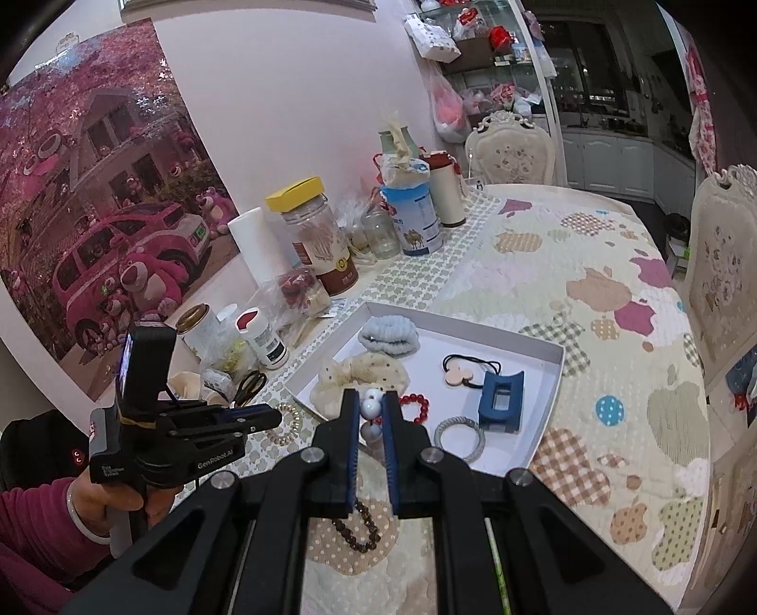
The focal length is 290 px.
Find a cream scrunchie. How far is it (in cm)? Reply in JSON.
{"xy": [369, 370], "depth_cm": 38.1}
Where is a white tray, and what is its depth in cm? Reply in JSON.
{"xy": [445, 336], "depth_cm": 42.4}
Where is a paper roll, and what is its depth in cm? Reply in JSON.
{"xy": [261, 250], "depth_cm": 56.2}
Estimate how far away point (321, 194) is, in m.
0.551
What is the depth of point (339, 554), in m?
0.233
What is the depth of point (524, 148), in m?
1.095
